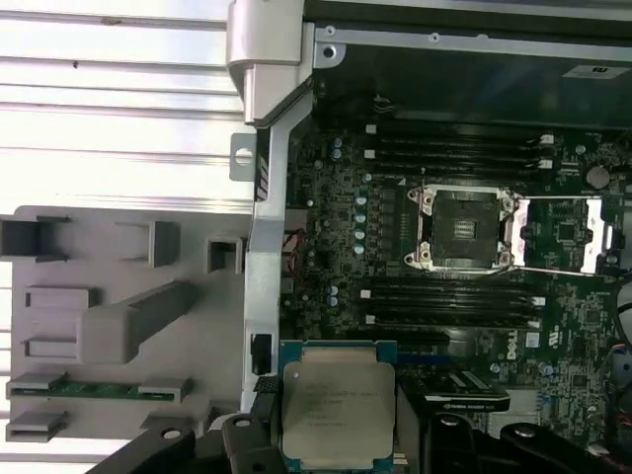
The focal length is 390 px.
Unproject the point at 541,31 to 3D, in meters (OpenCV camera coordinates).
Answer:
(0.110, -0.102, 0.187)

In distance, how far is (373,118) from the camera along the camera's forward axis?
0.333 m

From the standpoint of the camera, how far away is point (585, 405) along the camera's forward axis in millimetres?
350

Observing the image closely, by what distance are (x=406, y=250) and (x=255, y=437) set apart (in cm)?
26.4

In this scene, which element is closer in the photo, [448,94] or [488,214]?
[448,94]

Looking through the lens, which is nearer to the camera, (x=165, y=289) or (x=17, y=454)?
(x=165, y=289)

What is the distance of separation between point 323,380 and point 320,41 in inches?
5.98

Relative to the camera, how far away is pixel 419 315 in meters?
0.341

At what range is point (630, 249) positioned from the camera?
35.9 cm

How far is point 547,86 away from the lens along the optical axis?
0.253 metres

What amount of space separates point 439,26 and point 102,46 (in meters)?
0.303

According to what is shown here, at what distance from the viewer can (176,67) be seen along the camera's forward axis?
13.57 inches

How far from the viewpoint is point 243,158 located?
200 millimetres

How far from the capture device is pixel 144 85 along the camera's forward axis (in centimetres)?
34.5

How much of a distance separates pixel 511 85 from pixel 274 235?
0.189 meters

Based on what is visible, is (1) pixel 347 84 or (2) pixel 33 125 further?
(2) pixel 33 125

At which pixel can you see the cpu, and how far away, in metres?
(338, 409), 0.143 metres

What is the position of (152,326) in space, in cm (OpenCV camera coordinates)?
(-10.8, 5.6, 25.7)
